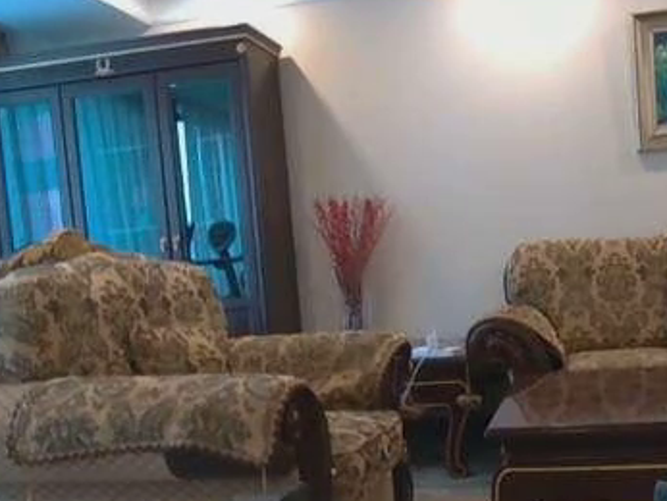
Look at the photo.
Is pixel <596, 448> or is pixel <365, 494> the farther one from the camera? pixel <365, 494>
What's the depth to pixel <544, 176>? around 3.72 meters
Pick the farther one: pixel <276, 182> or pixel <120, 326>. pixel <276, 182>
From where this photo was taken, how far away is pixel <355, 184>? around 4.03 meters
